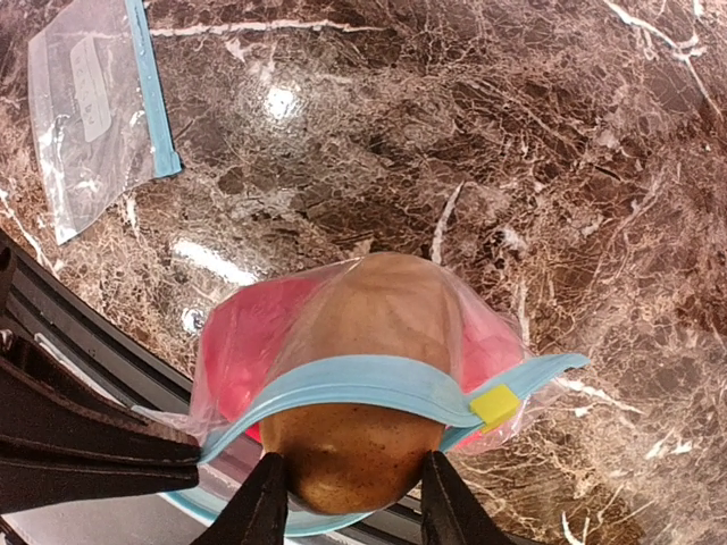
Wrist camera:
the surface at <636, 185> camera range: 6.8 inches.
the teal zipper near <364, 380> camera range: 3.4 inches.
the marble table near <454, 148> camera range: 7.4 inches.
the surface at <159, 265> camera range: 8.9 inches.
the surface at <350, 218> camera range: 8.0 inches.
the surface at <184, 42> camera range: 8.0 inches.
